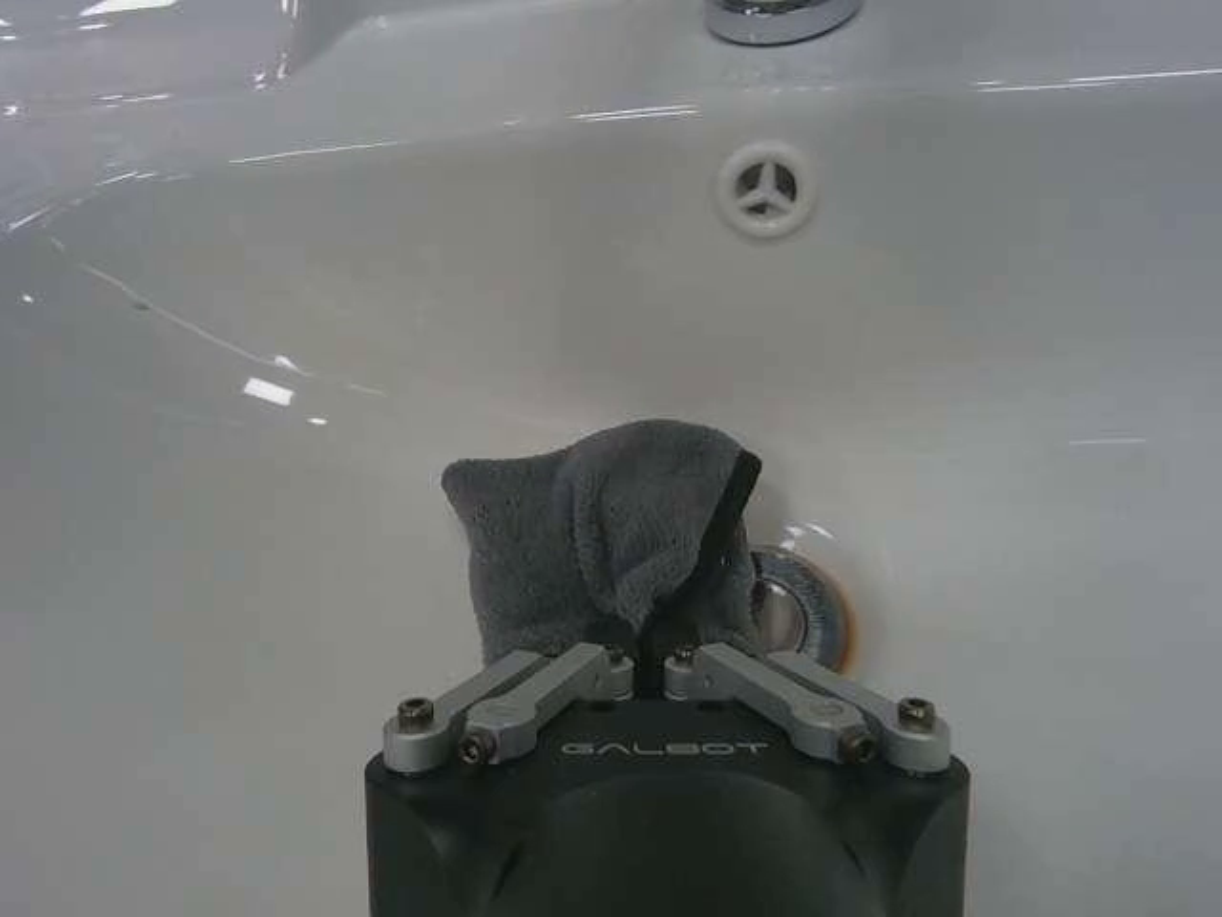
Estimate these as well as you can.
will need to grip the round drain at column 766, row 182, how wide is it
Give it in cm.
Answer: 2.8 centimeters
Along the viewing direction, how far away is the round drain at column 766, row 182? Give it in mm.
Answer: 215 millimeters
